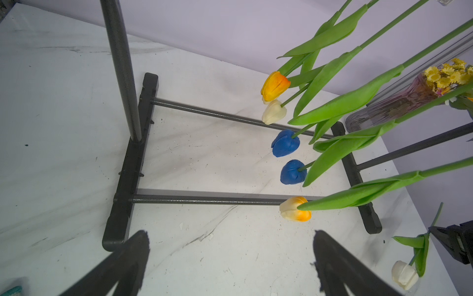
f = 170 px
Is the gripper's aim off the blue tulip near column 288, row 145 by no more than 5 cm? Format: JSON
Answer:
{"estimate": false}
